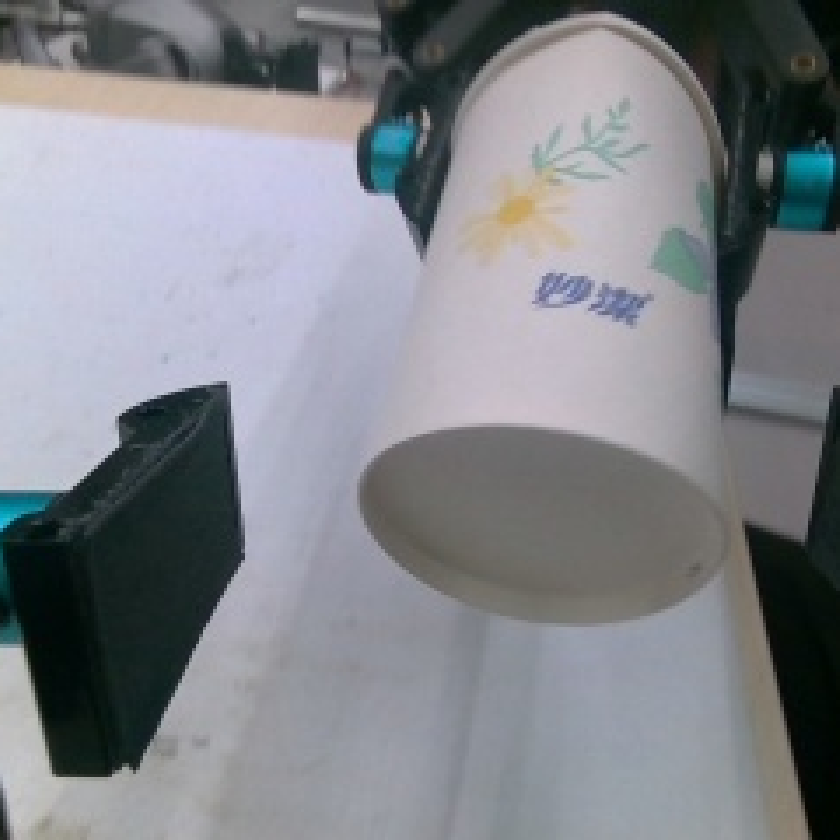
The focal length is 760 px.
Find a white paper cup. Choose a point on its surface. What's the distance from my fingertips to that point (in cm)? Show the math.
Where the fingertips would meet: at (523, 469), depth ≈ 11.4 cm
White paper cup: at (544, 481), depth ≈ 10.5 cm
Ahead = object depth - fingertip depth = 10.5 - 11.4 = -0.9 cm
Right of the fingertips ≈ 0.2 cm
Down from the fingertips ≈ 0.1 cm
Total distance = sqrt(ahead^2 + right^2 + down^2) = sqrt((-0.9)^2 + 0.2^2 + 0.1^2) = 0.9 cm
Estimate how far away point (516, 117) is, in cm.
13.6
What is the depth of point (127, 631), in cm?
7.4
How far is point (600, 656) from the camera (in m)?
0.232
